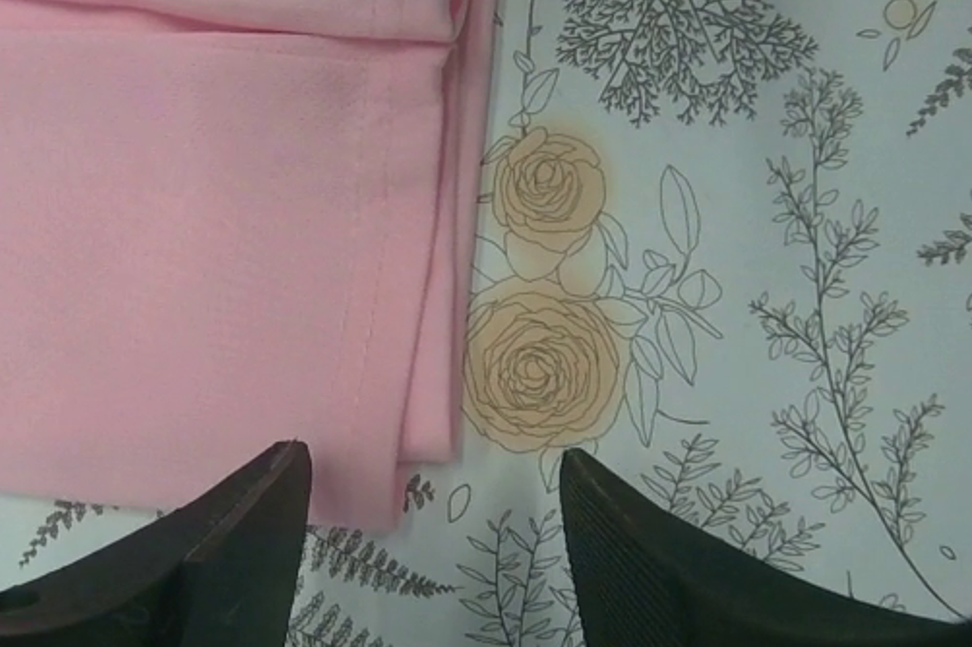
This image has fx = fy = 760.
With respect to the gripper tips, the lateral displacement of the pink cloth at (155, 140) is 6.5 cm left.
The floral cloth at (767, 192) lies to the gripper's right.
